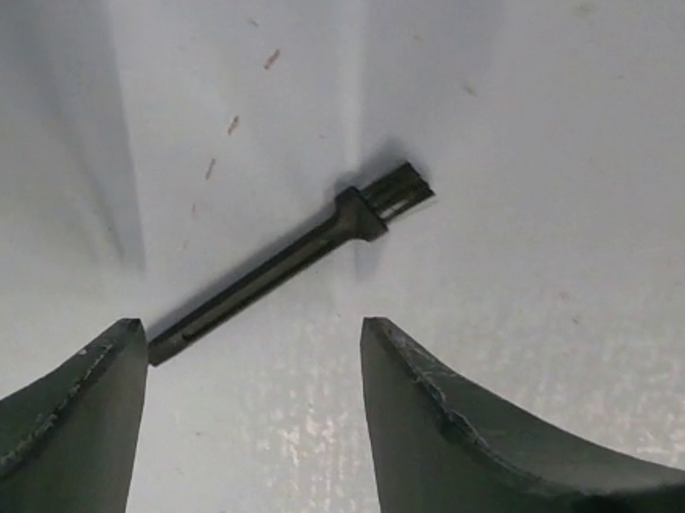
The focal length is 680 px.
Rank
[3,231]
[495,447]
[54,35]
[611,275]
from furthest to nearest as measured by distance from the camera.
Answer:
1. [611,275]
2. [3,231]
3. [54,35]
4. [495,447]

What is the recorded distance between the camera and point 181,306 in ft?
0.522

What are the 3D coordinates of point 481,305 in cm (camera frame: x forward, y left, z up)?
(16.6, -3.2, -1.2)

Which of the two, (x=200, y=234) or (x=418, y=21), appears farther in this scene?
(x=200, y=234)

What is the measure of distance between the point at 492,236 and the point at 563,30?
4.6cm

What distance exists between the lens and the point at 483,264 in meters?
0.160

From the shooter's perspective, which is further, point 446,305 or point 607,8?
point 446,305

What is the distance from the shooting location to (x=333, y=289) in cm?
16.0

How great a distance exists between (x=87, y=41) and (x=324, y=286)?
2.94 inches

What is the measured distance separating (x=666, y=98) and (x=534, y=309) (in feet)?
0.180

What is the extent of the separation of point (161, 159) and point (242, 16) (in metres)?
0.034

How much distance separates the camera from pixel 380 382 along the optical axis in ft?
0.409

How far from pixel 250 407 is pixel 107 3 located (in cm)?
10.6

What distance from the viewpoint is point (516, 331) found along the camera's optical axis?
6.76 inches

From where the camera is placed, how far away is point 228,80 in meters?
0.131

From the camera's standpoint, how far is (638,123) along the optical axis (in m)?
0.145

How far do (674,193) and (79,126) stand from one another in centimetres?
12.7

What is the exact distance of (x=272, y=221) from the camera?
0.149 metres

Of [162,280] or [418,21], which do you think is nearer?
[418,21]

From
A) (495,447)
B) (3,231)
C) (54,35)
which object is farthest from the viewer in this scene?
(3,231)

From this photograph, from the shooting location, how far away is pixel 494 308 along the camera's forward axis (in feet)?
0.548

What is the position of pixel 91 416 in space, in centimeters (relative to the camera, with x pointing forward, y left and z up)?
(9.6, 3.7, -2.4)

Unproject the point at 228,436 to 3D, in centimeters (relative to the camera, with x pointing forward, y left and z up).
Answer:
(18.4, 3.2, -5.0)
